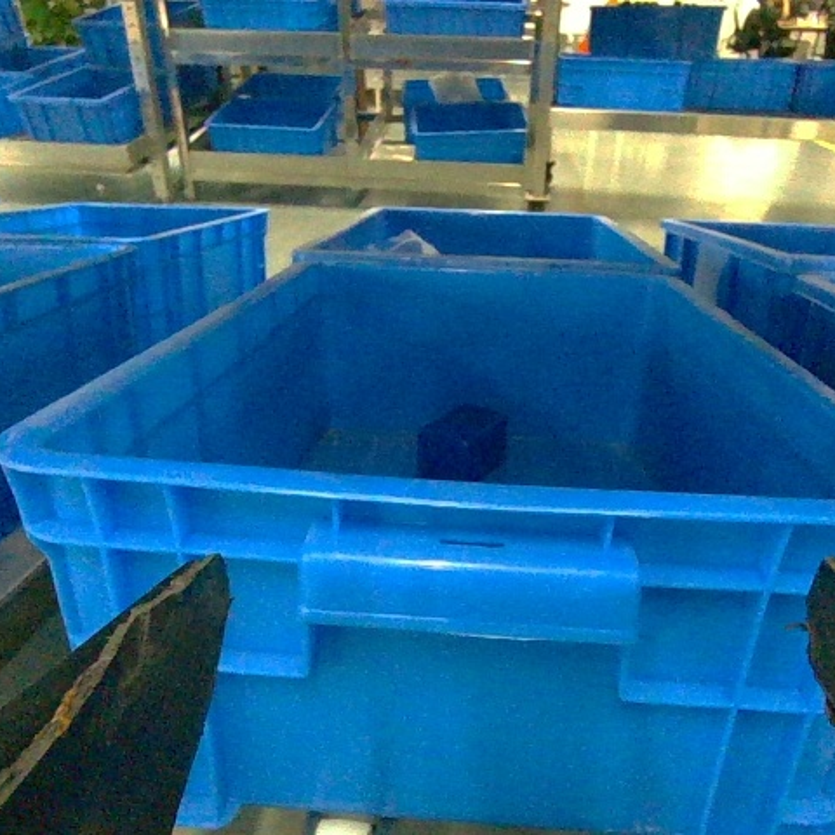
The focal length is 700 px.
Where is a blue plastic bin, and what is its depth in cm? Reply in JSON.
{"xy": [468, 239], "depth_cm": 99.4}
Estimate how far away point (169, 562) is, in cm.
23.4
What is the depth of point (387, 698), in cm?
25.1
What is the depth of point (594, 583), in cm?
20.5
